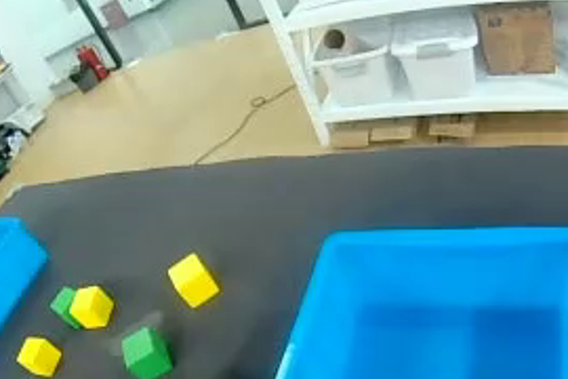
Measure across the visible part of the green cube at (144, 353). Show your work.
Real size: about 4.3 cm
Opposite edges: (134, 332), (157, 377)
Size in pixels = sqrt((157 - 134)^2 + (377 - 332)^2) = 51 px
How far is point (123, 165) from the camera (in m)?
2.426
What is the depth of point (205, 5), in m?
3.409
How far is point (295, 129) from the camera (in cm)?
191.8
